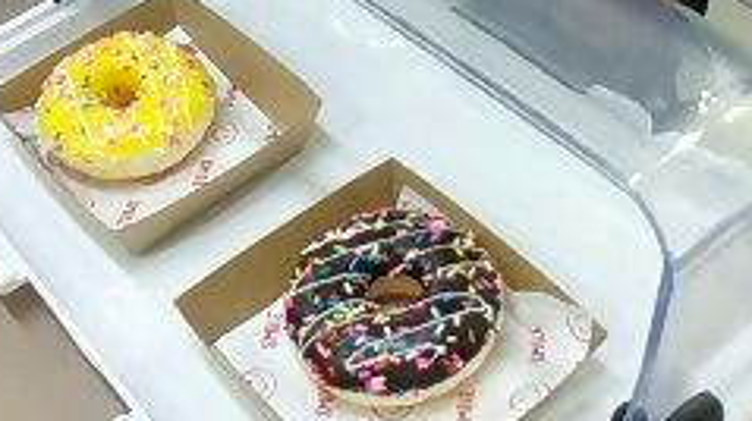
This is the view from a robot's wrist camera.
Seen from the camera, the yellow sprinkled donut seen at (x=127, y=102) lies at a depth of fifty-eight centimetres.
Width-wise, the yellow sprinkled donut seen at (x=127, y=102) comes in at nine centimetres.
